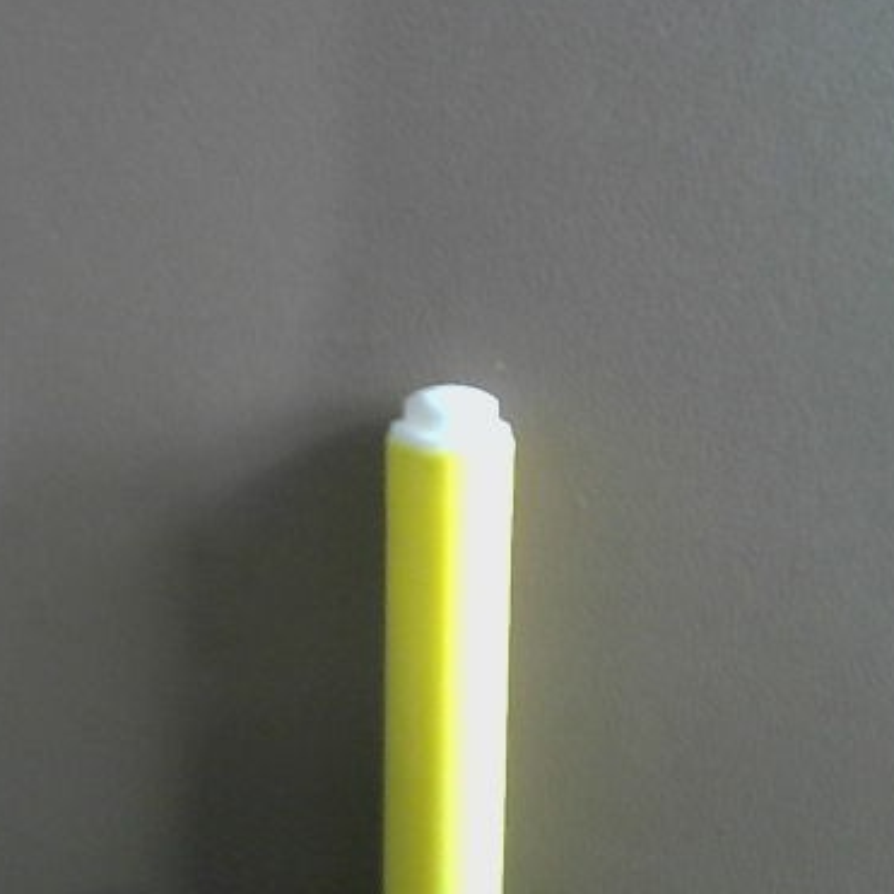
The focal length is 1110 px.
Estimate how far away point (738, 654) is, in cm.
15.1
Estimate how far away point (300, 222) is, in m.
0.149
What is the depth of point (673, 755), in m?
0.152
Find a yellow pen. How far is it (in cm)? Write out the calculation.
Location: (451, 442)
Opposite edges: (387, 639), (508, 640)
Size in pixels = sqrt((508 - 387)^2 + (640 - 639)^2) = 121 px
True size: about 1.6 cm
Distance from the camera = focal length * true size / size in pixels = 1110 * 1.6 / 121 = 14.7 cm
